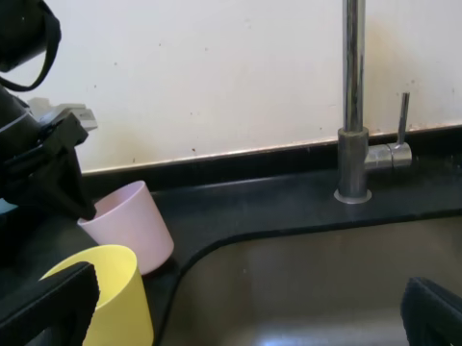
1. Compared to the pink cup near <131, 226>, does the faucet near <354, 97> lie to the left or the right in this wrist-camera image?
Right.
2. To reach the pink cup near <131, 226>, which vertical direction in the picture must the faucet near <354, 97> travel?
Down.
